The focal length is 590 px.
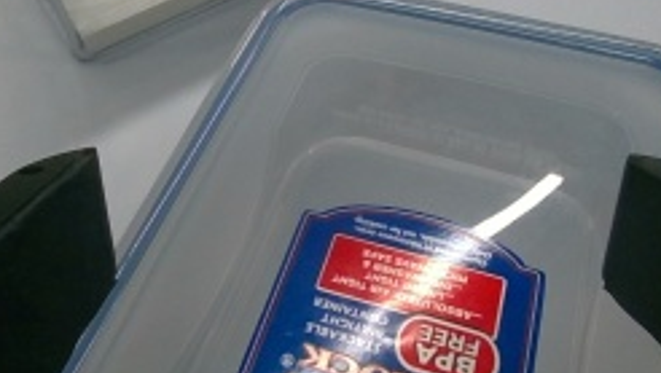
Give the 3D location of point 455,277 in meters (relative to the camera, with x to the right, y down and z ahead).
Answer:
(0.025, 0.018, 0.116)

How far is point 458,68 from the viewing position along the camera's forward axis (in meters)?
0.247

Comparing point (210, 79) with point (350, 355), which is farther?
point (210, 79)

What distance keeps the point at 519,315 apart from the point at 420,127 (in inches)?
5.04

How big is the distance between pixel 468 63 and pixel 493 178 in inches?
2.37

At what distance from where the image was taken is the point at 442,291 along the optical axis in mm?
114

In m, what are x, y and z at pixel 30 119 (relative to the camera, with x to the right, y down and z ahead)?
(-0.124, -0.028, 0.238)

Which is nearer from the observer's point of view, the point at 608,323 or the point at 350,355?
the point at 350,355

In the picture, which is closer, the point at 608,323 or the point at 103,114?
the point at 608,323

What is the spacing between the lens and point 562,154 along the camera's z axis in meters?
0.221

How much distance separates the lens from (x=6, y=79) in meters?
0.251

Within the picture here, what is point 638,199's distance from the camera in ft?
0.311

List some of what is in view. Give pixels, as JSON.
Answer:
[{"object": "clear lidded food container", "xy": [450, 275]}]

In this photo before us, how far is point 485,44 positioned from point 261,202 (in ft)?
0.400

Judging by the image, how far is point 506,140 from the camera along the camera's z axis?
225 mm

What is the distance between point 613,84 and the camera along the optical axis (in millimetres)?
240

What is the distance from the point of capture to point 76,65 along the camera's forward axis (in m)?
0.254

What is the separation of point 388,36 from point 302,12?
0.042 m
